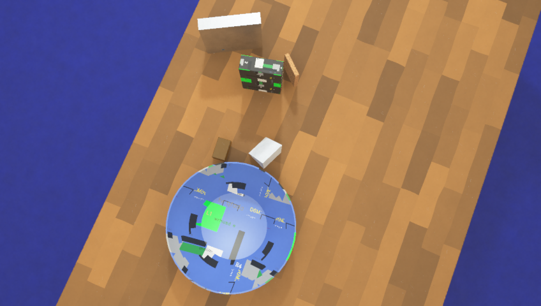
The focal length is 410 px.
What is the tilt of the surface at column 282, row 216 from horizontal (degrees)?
50°.
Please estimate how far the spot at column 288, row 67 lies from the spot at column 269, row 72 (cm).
9.3 centimeters.
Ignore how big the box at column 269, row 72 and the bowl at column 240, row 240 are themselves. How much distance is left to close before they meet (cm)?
16.7 centimeters.
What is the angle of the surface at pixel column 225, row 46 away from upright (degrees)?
0°.
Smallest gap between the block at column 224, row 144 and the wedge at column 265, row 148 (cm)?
4.0 centimeters.
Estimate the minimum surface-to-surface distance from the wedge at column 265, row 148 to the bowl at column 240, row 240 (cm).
0.9 centimeters.
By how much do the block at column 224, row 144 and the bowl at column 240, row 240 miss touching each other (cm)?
3.6 centimeters.
